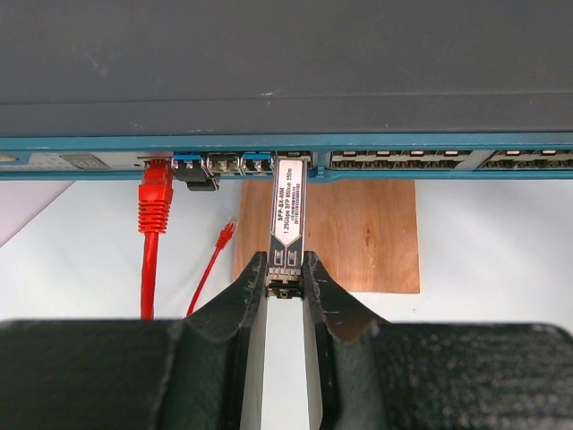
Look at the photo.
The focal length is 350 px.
In the real scene, the spot at pixel (499, 357) and the spot at pixel (1, 124) are separated by 19 centimetres, point to point.
The depth of the spot at pixel (499, 357) is 3 centimetres.
Relative to the spot at pixel (345, 81), the spot at pixel (22, 251) is further back by 33 centimetres.
The offset in depth of the spot at pixel (34, 177) relative to the spot at pixel (104, 140) is 4 centimetres.
Relative to the camera, the spot at pixel (1, 124) sits at a depth of 15 centimetres.
The estimated depth of the spot at pixel (297, 211) from the camera is 14 centimetres.
